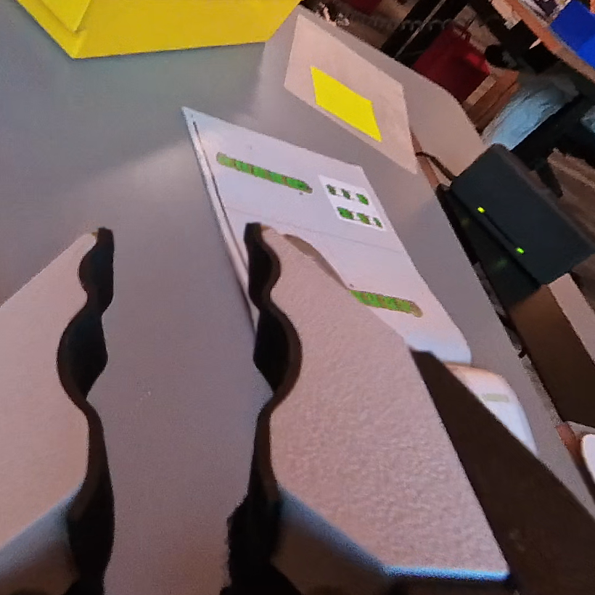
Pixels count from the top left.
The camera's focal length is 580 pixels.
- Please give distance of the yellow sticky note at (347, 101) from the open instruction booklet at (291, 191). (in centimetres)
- I get 22.4 centimeters.
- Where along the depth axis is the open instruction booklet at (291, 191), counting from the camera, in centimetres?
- Close to 41.7 centimeters.
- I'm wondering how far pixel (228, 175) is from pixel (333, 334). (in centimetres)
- Around 29.4 centimeters.
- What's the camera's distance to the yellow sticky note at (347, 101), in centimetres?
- Its depth is about 59.9 centimeters.
